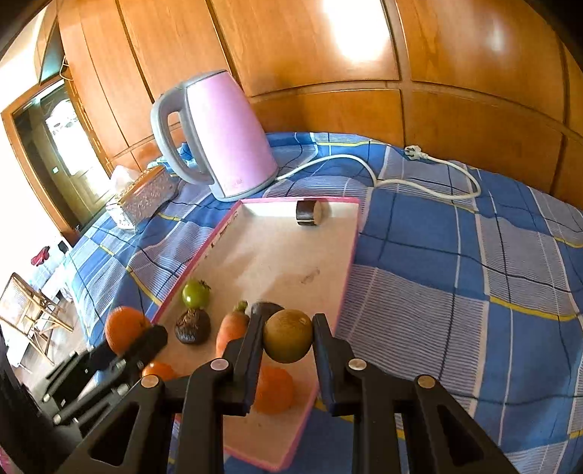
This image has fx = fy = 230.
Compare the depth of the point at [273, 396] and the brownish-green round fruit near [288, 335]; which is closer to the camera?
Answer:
brownish-green round fruit near [288, 335]
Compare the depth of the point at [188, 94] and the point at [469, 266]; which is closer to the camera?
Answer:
point at [469, 266]
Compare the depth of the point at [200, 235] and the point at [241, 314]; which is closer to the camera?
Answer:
point at [241, 314]
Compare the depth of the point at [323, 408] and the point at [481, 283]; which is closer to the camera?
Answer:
point at [323, 408]
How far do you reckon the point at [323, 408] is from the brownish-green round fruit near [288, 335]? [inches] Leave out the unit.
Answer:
4.0
